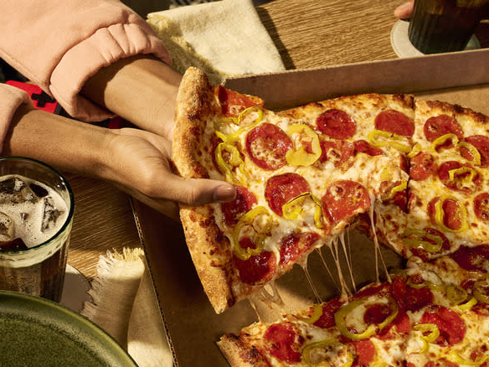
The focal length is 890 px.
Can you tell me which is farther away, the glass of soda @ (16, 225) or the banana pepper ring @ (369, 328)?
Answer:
The banana pepper ring
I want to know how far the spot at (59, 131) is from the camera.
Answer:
68.8 cm
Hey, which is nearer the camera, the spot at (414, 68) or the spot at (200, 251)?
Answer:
The spot at (200, 251)
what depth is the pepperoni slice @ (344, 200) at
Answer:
73.3 cm
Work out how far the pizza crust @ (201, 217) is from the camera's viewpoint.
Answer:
67.9 cm
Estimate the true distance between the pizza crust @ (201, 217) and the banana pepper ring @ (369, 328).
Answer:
16.3 cm
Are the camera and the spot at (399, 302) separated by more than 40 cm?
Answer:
Yes
